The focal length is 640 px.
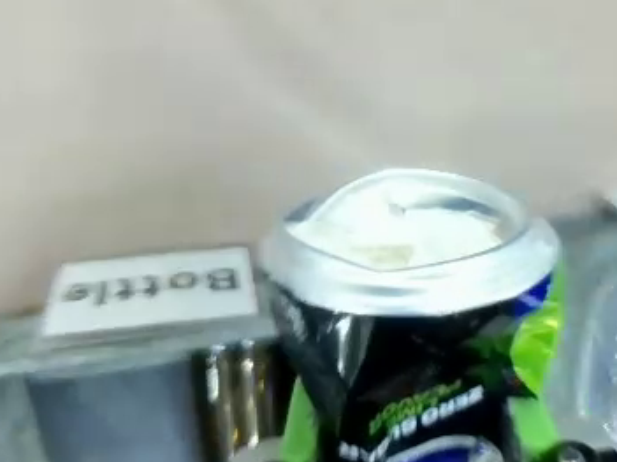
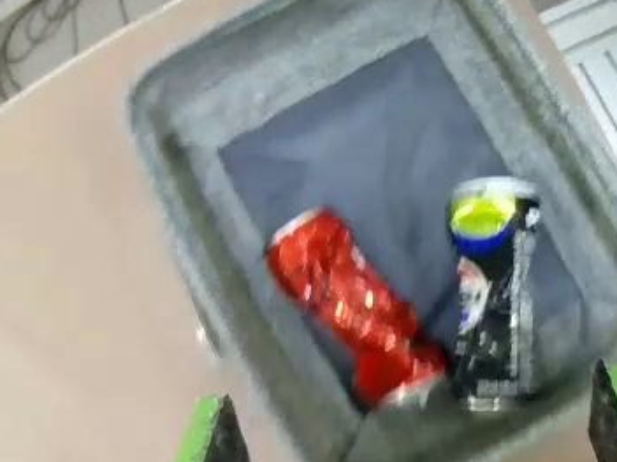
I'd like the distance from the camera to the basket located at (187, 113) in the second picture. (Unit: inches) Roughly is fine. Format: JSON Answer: {"answer_in": 16}
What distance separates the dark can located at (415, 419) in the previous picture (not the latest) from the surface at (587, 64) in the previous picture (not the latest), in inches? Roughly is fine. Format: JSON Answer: {"answer_in": 15}
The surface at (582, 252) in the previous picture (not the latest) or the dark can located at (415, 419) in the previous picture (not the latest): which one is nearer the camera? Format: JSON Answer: {"answer": "dark can located at (415, 419) in the previous picture (not the latest)"}
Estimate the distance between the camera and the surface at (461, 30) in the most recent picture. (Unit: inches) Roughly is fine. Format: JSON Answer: {"answer_in": 15}
